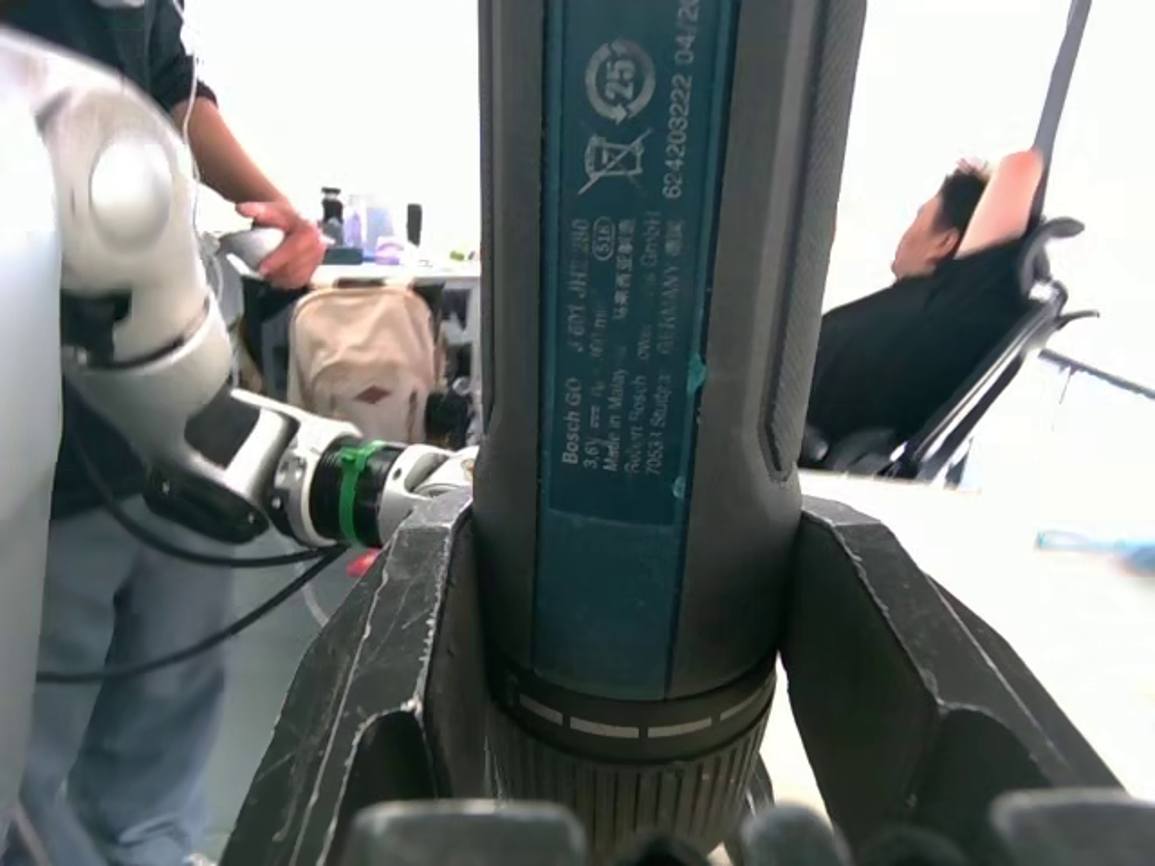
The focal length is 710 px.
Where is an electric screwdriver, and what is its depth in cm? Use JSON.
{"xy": [656, 235], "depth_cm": 6.2}
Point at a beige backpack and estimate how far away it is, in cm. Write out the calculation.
Position in the image: (367, 365)
Opposite edges: (291, 355), (442, 363)
Size in pixels = √((442 - 291)² + (363 - 355)²) = 151 px
Real size ≈ 26.0 cm
Depth = focal length · real size / size in pixels = 710 · 26.0 / 151 = 122.3 cm
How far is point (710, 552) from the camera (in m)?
0.072
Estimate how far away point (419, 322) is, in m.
1.252
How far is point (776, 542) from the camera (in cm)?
7.6
